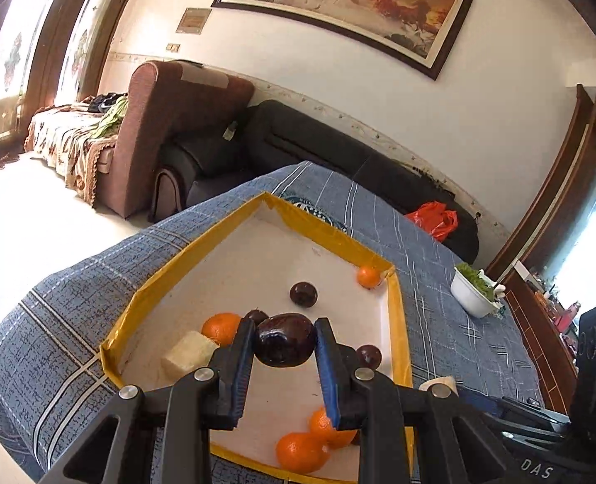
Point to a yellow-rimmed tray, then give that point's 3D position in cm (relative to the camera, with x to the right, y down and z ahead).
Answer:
[120,327], at (-10.5, 4.9, 11.8)

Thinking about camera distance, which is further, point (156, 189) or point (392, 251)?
point (156, 189)

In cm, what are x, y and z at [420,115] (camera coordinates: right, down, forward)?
(87.6, -90.9, 151.2)

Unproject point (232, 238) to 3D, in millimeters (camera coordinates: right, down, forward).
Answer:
(-79, -4, 302)

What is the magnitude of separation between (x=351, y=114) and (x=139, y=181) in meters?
1.450

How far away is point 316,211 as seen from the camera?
0.492 meters

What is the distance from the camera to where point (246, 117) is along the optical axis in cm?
158.9

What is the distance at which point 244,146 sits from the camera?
1.550 meters

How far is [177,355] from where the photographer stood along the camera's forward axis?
0.442 ft

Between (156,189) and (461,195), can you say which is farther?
(461,195)

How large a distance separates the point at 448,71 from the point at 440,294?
178.2 cm

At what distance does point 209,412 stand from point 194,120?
60.23 inches

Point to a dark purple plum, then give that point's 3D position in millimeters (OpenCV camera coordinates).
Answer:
(284, 340), at (-5, 42, 104)

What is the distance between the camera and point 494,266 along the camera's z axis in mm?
1489

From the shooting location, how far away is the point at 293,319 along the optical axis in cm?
11.3

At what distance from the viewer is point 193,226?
29.0 cm

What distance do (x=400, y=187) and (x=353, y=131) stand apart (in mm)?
529

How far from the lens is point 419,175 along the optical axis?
1.642m

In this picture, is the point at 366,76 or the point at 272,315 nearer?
the point at 272,315
